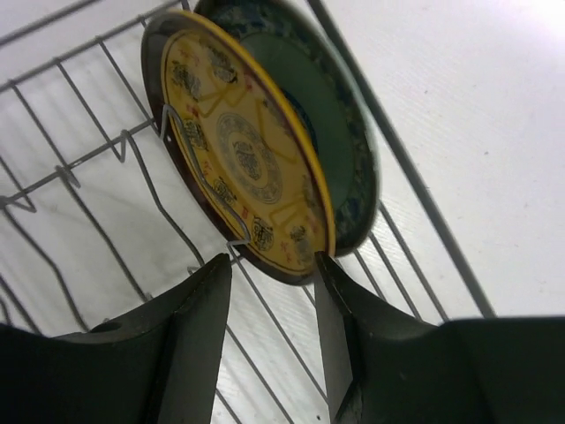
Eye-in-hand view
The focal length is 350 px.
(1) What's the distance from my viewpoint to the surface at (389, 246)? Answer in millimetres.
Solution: ~280 millimetres.
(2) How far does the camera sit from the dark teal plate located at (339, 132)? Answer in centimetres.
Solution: ~14.2 centimetres.
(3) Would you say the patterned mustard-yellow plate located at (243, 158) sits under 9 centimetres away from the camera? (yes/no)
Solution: No.
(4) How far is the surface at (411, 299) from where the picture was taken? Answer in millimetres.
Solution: ~285 millimetres.
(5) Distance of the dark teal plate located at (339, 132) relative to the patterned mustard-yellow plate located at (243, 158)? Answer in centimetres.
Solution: ~6.1 centimetres.
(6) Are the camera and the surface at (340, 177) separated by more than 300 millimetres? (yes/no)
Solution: No.
